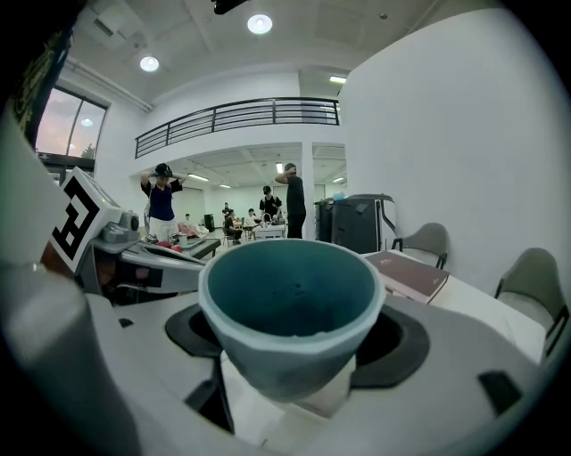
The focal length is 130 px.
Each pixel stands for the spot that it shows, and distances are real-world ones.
### Any idea how far the spot at (x=170, y=212) is from the spot at (x=319, y=230)? Reply in plain English.
Just about 2.16 meters.

### Quick one: depth of the spot at (x=319, y=230)? Reply in plain English.
About 2.24 meters from the camera.

### I'm trying to tell which is farther from the camera, the spot at (x=265, y=130) or the spot at (x=360, y=248). Reply in plain English.
It's the spot at (x=265, y=130).

### Give the 3D distance separating the spot at (x=203, y=111) and the spot at (x=260, y=192). Reply in plain English.
Around 3.69 meters.

### I need to know: is the spot at (x=170, y=212) nearer the camera than the spot at (x=203, y=111) is?
yes

### Determine the distance from the spot at (x=355, y=208) to the spot at (x=265, y=130). Reply in plain English.
About 2.54 meters, straight-line.

